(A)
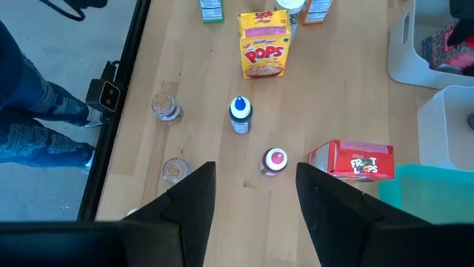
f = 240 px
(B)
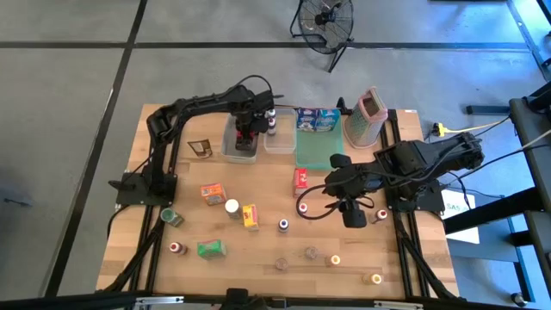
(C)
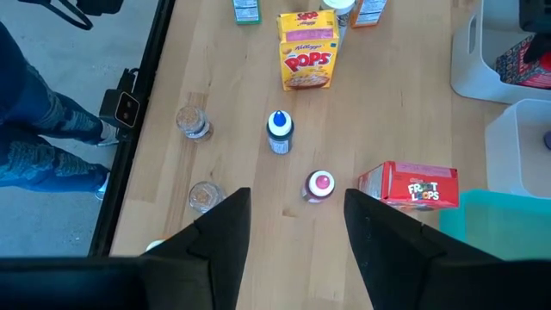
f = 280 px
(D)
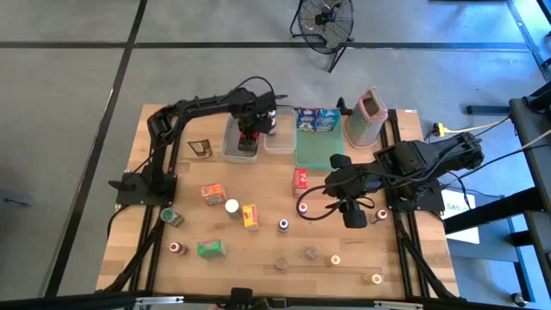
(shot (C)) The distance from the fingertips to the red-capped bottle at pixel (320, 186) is 20.2 centimeters.
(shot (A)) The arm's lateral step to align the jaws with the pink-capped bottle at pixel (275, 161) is 4.0 centimeters to the right.
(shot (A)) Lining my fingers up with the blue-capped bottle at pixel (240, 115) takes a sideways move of 0.5 centimeters to the left.
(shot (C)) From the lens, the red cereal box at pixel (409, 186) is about 27.5 centimeters away.
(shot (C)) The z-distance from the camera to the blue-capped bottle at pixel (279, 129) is 32.7 centimeters.
